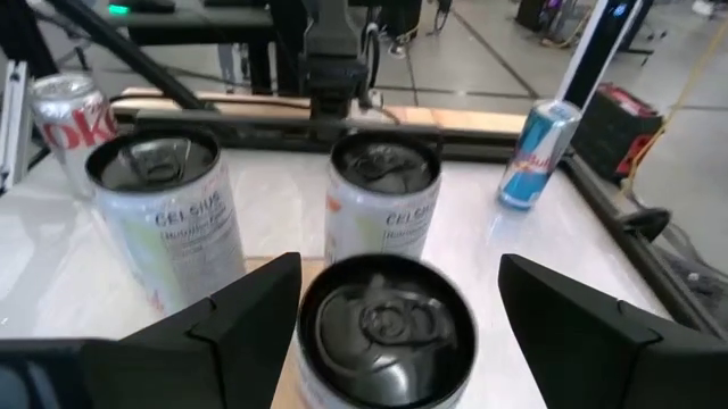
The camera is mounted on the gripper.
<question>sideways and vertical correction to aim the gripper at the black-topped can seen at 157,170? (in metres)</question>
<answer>Left: 0.104 metres; up: 0.014 metres.</answer>
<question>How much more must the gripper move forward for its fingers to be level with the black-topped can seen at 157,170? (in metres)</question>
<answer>Around 0.059 metres.</answer>
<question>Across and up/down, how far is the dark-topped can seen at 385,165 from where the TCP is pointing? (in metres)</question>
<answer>Left: 0.004 metres; up: 0.011 metres.</answer>
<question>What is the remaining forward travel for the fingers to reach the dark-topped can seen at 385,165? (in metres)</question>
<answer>Around 0.080 metres.</answer>
